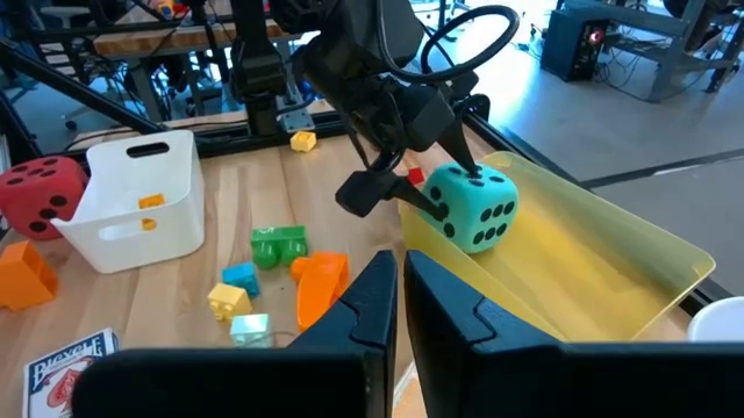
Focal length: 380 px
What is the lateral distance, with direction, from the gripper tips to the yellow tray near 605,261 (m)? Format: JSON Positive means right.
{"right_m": 0.254}
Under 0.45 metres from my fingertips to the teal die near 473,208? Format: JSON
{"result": true}
